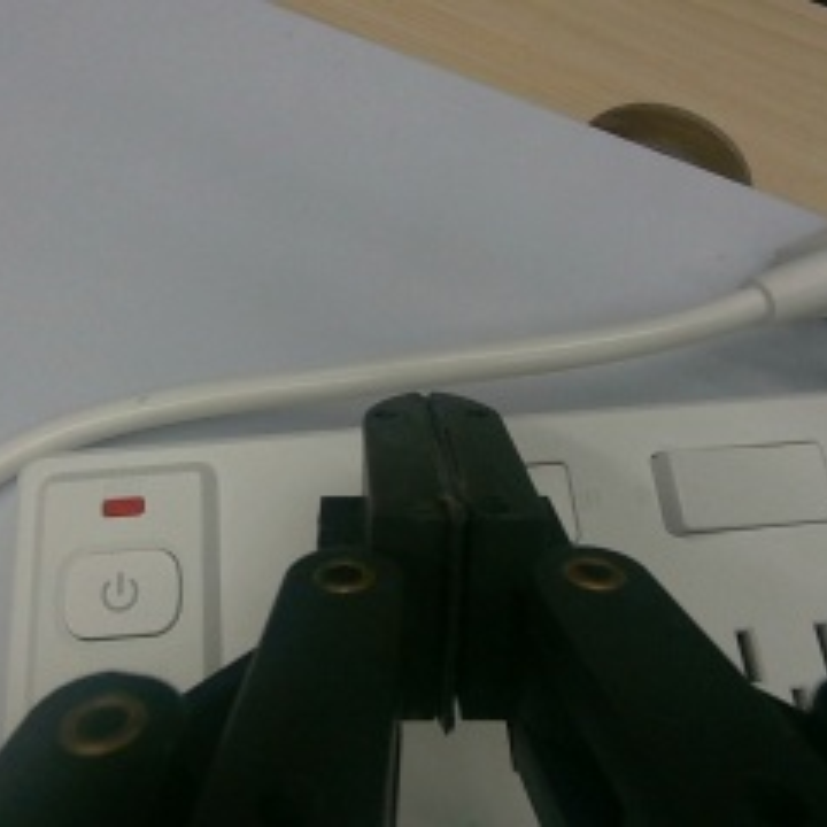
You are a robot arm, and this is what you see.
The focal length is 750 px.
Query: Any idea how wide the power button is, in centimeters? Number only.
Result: 1.3
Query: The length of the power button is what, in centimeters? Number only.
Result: 1.8
